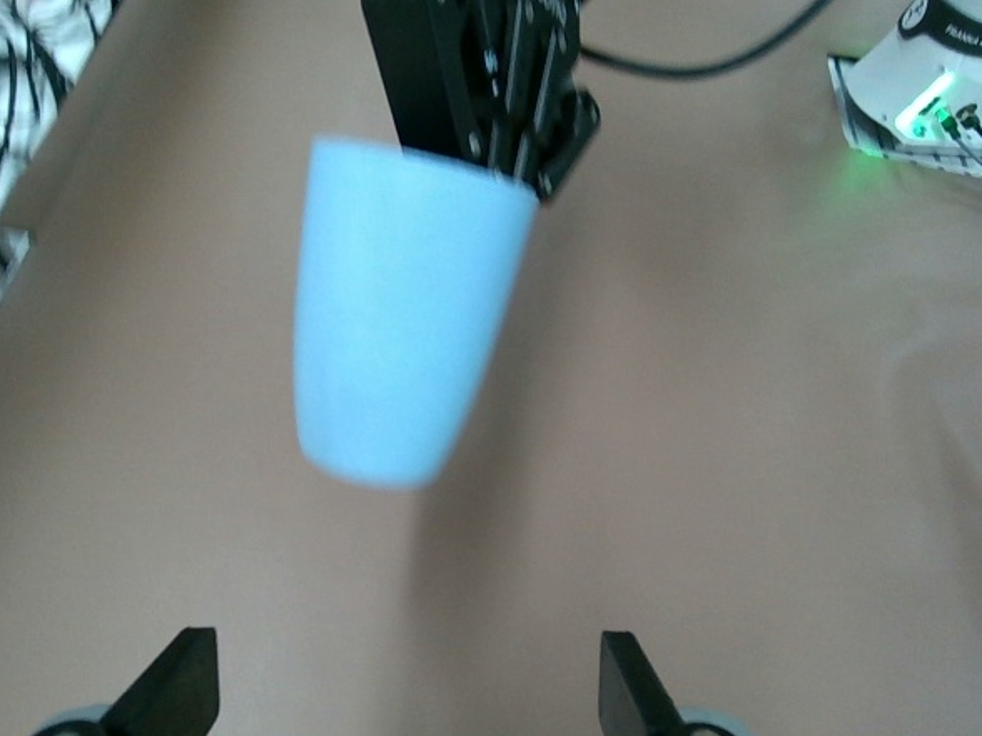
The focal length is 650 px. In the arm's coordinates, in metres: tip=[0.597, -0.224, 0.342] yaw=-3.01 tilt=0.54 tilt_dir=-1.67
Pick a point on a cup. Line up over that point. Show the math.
Cup: at (398, 307)
Going straight down, the gripper lands at: (380, 678)
Error right in the picture ≈ -0.005 m (as if seen from straight overhead; perspective puts the point's pixel right of the landing spot)
Error up in the picture ≈ 0.099 m
Picture right, in the arm's axes = (cos(yaw), sin(yaw)) = (cos(-3.01), sin(-3.01)) = (-0.991, -0.131)
Picture up, in the arm's axes = (-sin(yaw), cos(yaw)) = (0.131, -0.991)
Move = error right × picture right + error up × picture up = -0.005 × (-0.991, -0.131) + 0.099 × (0.131, -0.991) = (0.018, -0.097) m
Target = tip + move = (0.597, -0.224) + (0.018, -0.097) = (0.615, -0.321) m
Length of the move = √(0.018² + (-0.097)²) = 0.099 m
Lined up to begin with (within 0.02 m)? 0.099 ≥ 0.02, so no
